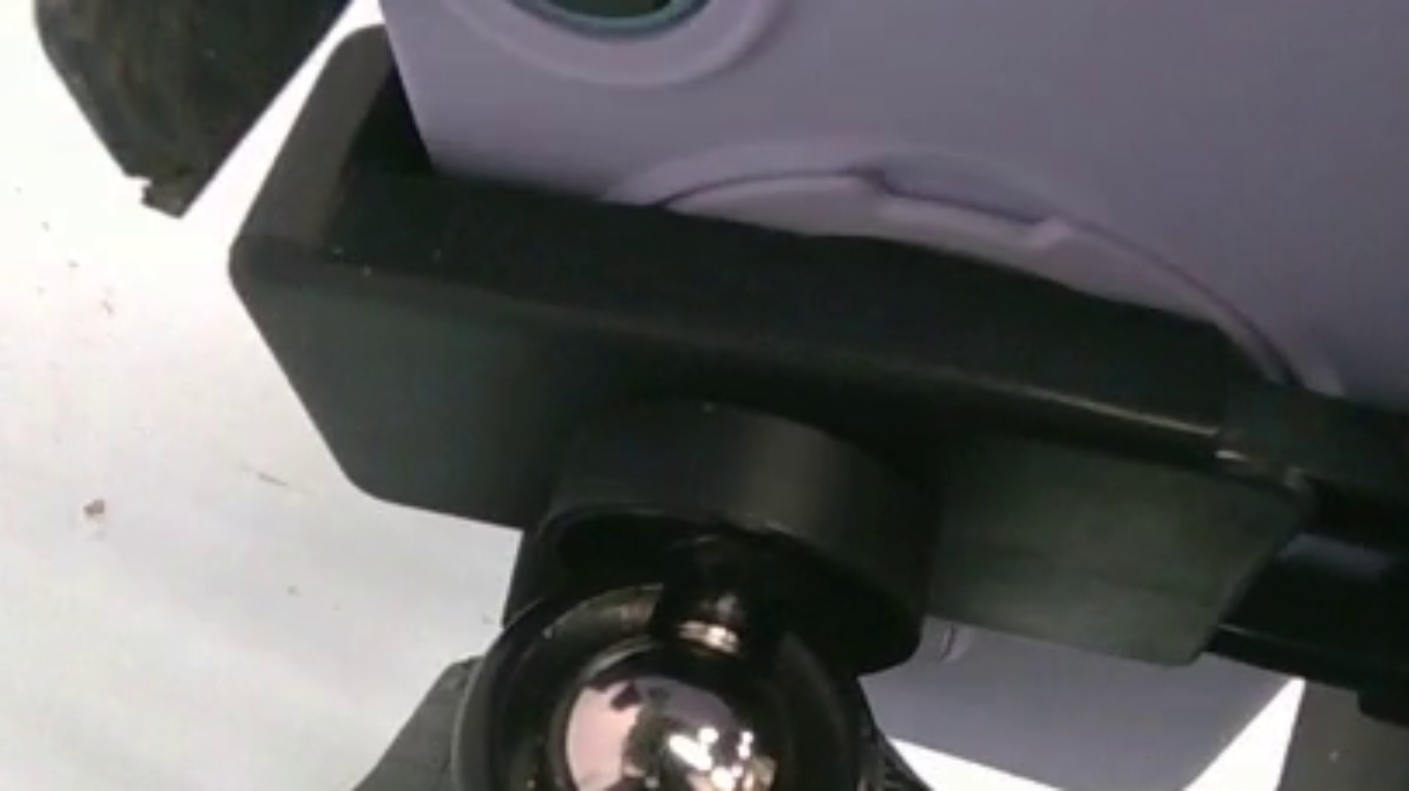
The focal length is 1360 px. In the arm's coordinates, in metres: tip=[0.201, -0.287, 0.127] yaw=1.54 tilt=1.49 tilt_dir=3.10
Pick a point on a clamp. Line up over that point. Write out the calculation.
Clamp: at (733, 369)
Spot straight below the gripper: (657, 657)
Offset right in the image ≈ -0.002 m
Offset up in the image ≈ -0.012 m, after correcting for the viewing angle (in raw pixels, the point is above the landing spot)
Image right, in the arm's axes = (cos(yaw), sin(yaw)) = (cos(1.54), sin(1.54)) = (0.031, 1.000)
Image up, in the arm's axes = (-sin(yaw), cos(yaw)) = (-1.000, 0.031)
Move = offset right * image right + offset up * image up = -0.002 * (0.031, 1.000) + (-0.012) * (-1.000, 0.031) = (0.012, -0.002) m
Goal = tip + move = (0.201, -0.287) + (0.012, -0.002) = (0.213, -0.289) m
Length of the move = sqrt(0.012^2 + (-0.002)^2) = 0.012 m
Already lined up (within 0.02 m)? 0.012 < 0.02, so yes
